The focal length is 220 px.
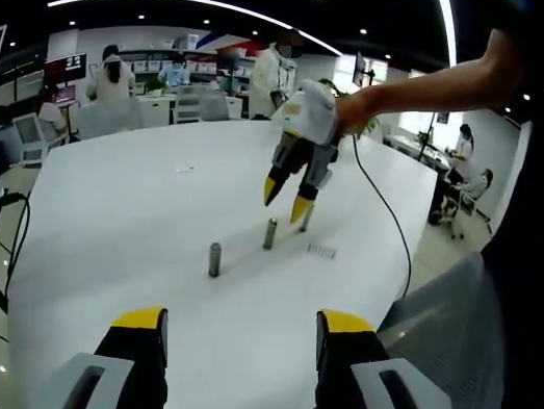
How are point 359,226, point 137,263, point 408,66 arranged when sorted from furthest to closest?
point 408,66 → point 359,226 → point 137,263

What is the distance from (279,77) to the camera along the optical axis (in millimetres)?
1547

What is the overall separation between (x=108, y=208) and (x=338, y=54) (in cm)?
681.9

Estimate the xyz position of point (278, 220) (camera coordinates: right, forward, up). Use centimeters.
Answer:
(1.3, 45.4, -3.2)

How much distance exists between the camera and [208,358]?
0.19 meters

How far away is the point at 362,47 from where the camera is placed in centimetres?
427.2

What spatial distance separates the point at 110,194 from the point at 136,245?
0.21m

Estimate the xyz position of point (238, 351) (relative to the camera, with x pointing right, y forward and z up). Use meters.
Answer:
(-0.034, 0.210, -0.167)

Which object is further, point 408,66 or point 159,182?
point 408,66

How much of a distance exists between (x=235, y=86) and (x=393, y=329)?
4.87m

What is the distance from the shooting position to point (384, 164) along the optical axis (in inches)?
43.75

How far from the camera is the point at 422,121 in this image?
4.05m

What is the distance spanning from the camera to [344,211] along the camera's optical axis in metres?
0.54

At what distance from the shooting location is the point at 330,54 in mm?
5118

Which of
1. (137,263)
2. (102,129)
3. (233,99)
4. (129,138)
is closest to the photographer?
(137,263)

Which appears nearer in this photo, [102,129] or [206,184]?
[206,184]

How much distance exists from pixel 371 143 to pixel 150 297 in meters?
1.90

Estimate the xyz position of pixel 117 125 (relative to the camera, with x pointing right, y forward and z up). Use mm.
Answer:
(-894, 1002, 481)

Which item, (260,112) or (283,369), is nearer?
(283,369)

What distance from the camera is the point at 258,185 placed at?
57.5 cm

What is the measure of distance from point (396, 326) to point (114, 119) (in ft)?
4.91

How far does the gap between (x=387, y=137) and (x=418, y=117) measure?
2.16 m

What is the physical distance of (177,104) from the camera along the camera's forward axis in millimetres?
2603
